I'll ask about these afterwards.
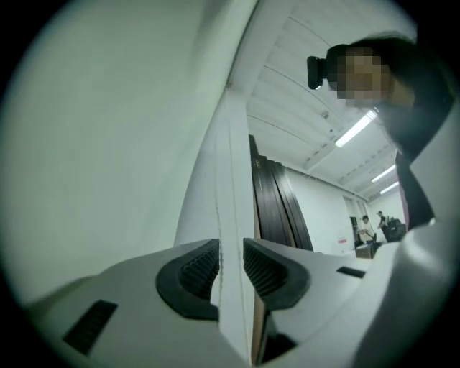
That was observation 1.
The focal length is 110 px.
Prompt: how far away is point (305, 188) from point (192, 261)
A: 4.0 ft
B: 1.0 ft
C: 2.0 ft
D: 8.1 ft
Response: D

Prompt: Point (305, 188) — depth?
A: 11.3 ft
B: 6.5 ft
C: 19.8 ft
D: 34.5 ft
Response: B

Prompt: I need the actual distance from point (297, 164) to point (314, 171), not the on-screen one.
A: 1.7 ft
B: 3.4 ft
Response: A

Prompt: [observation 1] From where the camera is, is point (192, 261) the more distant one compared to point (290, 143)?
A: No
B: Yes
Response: A

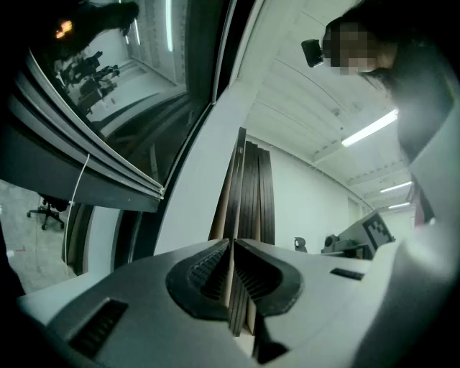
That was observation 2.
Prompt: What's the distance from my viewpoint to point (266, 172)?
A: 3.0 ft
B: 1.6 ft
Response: A

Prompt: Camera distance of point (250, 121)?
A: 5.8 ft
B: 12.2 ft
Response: A

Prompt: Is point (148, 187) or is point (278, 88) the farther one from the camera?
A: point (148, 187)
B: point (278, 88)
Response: B

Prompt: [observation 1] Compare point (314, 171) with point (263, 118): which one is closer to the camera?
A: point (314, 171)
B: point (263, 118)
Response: B

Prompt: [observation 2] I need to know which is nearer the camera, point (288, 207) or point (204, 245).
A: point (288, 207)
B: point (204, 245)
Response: B

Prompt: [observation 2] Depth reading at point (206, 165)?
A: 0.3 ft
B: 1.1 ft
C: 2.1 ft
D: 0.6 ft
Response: C

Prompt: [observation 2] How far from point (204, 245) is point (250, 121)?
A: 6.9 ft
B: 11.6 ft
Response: A

